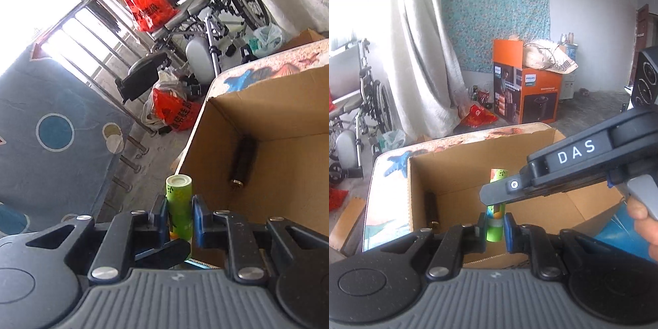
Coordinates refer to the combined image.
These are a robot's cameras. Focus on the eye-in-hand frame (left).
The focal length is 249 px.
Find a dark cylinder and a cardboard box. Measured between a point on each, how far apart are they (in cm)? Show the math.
Dark cylinder: at (243, 162), depth ≈ 39.5 cm
Cardboard box: at (308, 99), depth ≈ 28.3 cm
Gap in the image plane ≈ 10.5 cm
Depth gap = 39.5 - 28.3 = 11.2 cm
Distance = √(gap in the image plane² + depth gap²) = √(10.5² + 11.2²) = 15.4 cm
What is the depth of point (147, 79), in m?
1.19
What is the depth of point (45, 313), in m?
0.04
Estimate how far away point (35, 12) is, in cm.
145.7
